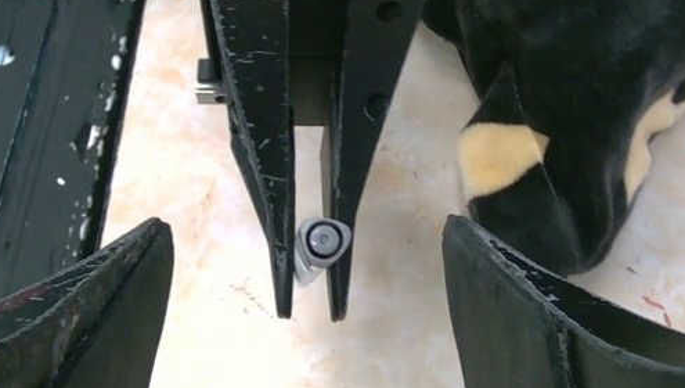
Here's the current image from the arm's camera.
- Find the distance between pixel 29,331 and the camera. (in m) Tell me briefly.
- Close to 0.081 m.
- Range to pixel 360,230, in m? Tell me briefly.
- About 0.355 m from the camera.
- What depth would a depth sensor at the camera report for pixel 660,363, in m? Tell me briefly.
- 0.072 m, roughly.
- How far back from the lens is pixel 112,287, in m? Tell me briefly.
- Looks like 0.107 m.
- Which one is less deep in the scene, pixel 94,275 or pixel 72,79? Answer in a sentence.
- The nearer one is pixel 94,275.
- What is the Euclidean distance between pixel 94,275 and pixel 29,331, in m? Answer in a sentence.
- They're about 0.024 m apart.
